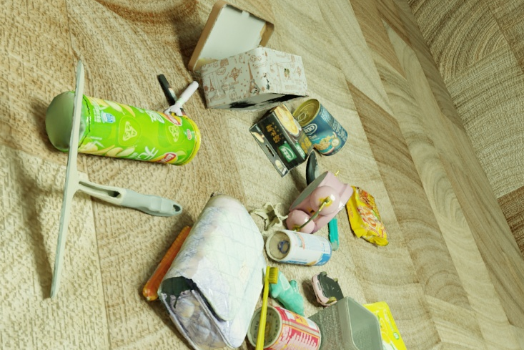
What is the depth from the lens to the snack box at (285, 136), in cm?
126.6
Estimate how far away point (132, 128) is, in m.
0.803
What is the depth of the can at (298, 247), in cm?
109.5
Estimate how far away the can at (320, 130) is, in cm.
140.5
